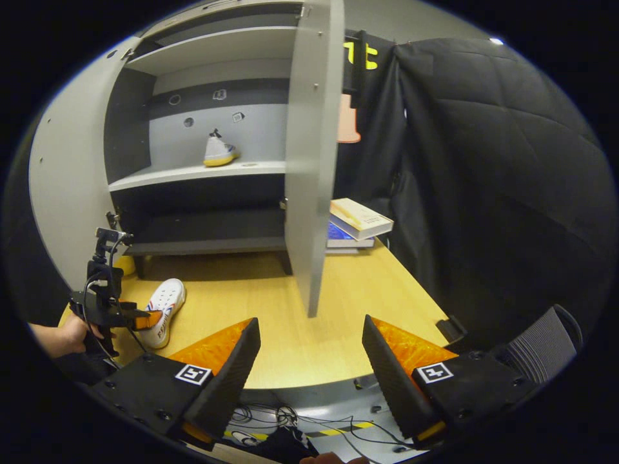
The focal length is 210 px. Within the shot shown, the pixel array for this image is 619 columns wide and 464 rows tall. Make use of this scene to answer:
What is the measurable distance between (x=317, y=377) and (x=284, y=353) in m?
0.087

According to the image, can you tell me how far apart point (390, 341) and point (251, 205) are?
2.227 feet

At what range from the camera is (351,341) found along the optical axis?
375 millimetres

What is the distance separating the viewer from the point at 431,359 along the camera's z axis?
7.0 centimetres

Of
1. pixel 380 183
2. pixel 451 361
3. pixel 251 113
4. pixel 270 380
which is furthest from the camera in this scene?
pixel 380 183

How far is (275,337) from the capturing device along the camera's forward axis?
0.372 m

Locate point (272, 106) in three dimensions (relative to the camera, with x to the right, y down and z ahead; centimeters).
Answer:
(-12.5, -48.0, 56.4)

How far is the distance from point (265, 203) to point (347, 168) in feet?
1.540

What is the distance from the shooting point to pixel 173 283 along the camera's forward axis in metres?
0.431

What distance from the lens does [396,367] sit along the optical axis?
7.1 centimetres

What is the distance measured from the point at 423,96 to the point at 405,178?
19.81 inches

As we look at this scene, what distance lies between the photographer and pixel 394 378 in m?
0.067

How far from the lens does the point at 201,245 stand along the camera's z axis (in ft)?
1.506

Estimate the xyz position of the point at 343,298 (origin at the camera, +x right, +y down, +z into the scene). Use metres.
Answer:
(0.088, 0.191, 0.493)

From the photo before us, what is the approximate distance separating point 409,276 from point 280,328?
42.3 cm

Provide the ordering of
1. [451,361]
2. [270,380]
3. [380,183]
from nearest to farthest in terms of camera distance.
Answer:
[451,361]
[270,380]
[380,183]

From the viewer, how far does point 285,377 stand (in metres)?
0.287

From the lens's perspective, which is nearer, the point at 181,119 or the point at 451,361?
the point at 451,361

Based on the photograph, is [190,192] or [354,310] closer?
[354,310]

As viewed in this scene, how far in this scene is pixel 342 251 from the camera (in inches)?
26.46

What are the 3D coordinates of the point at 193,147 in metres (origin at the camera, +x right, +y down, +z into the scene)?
(-0.399, -0.333, 0.568)

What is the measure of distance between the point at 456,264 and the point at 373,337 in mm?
835

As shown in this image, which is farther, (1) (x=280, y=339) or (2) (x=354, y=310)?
(2) (x=354, y=310)
